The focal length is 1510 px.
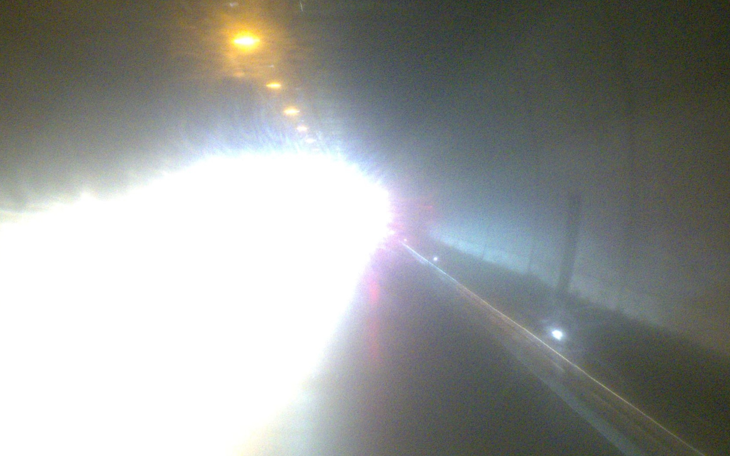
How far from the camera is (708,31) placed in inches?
567

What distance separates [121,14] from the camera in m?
27.3

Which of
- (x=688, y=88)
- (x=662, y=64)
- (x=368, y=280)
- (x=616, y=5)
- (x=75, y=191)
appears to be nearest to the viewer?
(x=688, y=88)

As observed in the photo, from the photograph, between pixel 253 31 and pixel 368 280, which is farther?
pixel 368 280

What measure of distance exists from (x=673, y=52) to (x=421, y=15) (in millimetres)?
11266

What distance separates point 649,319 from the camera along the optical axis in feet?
57.5

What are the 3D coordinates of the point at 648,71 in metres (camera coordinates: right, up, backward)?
(3.40, 1.87, -18.09)

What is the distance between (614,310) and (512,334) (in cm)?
209

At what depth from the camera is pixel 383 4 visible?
27330 mm

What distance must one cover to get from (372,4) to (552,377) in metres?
14.7

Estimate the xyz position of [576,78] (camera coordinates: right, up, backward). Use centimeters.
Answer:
(333, 235, -2373)

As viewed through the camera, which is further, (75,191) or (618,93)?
(75,191)

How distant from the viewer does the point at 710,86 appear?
1515 centimetres

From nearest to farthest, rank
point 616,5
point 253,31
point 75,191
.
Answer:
point 616,5, point 75,191, point 253,31

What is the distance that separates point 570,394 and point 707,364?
1.54m

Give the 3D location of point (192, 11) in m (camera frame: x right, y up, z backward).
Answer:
(-3.14, 3.90, -27.36)

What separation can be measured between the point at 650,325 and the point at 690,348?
251 cm

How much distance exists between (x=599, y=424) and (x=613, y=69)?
10.4m

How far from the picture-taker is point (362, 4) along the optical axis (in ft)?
89.6

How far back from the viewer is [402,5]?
27.3m

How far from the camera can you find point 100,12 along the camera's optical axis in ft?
89.2

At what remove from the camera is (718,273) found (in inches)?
572

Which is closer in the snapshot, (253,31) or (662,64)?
(662,64)
